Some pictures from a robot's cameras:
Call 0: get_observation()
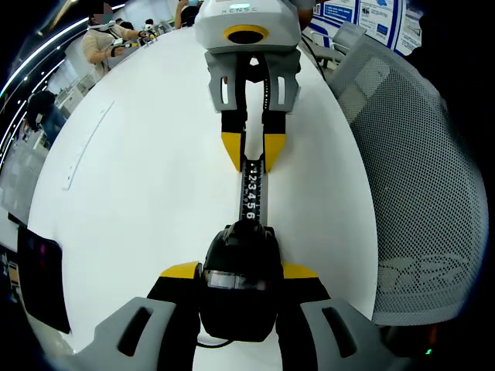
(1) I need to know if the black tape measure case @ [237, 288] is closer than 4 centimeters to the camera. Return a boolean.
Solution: false
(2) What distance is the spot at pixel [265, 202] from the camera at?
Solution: roughly 17.8 centimeters
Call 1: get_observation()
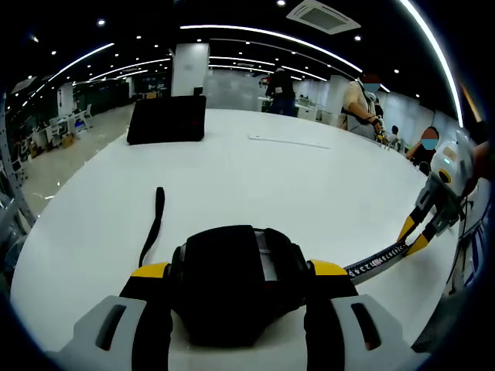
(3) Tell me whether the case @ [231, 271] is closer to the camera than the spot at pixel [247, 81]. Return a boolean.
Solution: true
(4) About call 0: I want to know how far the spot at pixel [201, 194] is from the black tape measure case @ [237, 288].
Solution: roughly 13.1 centimeters
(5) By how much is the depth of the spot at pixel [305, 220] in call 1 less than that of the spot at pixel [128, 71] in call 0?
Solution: 25.3 centimeters
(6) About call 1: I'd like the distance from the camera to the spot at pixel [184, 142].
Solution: roughly 40.7 centimeters
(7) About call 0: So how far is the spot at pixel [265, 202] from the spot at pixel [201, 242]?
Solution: roughly 8.1 centimeters
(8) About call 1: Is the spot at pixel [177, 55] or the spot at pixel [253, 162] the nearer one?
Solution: the spot at pixel [253, 162]
